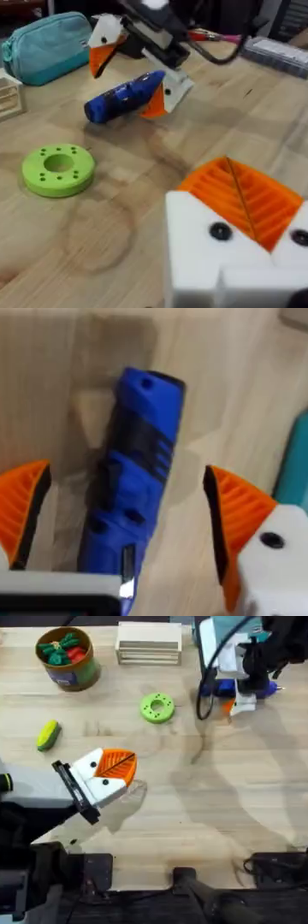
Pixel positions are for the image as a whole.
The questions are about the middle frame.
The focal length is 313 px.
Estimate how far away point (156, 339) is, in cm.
19.5
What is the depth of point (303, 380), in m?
0.25
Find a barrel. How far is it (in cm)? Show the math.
Pixel: (133, 479)
Edges: (94, 481), (161, 498)
Size in pixels = √((161 − 94)² + (498 − 481)²) = 69 px
Actual size ≈ 4.4 cm
Distance from the camera = focal length × actual size ÷ size in pixels = 313 × 4.4 ÷ 69 = 20.0 cm
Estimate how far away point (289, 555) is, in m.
0.10
